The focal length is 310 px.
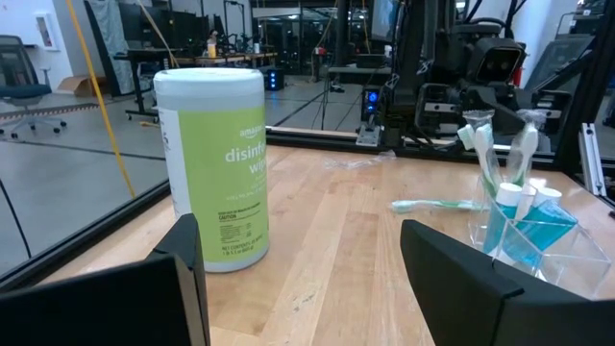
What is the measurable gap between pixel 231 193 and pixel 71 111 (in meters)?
5.82

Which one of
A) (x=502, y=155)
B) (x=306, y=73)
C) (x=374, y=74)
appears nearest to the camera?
(x=502, y=155)

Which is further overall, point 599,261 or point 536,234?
point 536,234

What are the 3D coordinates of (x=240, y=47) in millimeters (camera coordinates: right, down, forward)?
(-1075, -1998, 4810)

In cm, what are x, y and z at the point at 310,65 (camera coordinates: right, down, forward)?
(1.3, -174.0, 489.2)

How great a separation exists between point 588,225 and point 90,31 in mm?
6494

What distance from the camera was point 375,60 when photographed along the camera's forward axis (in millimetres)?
1314

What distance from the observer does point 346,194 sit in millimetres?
538

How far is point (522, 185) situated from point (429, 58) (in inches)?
10.80

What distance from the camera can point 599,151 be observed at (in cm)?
60.6

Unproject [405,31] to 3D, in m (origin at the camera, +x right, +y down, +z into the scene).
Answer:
(0.190, -0.287, 0.613)

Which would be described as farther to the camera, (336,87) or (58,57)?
(58,57)

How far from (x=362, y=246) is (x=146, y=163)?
2.98 m

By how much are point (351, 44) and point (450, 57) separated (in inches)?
39.71

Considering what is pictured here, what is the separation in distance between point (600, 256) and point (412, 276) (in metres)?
0.30

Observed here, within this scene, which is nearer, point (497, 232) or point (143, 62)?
point (497, 232)

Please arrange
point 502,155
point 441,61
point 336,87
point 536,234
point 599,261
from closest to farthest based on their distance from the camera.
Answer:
1. point 599,261
2. point 536,234
3. point 441,61
4. point 502,155
5. point 336,87

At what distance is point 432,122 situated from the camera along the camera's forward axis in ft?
1.32

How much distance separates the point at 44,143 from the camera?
3395 mm

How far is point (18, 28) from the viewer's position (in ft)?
15.51

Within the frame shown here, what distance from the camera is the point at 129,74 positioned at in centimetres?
512.8

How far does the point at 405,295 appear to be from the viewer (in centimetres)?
32.2

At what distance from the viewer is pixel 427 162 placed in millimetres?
692
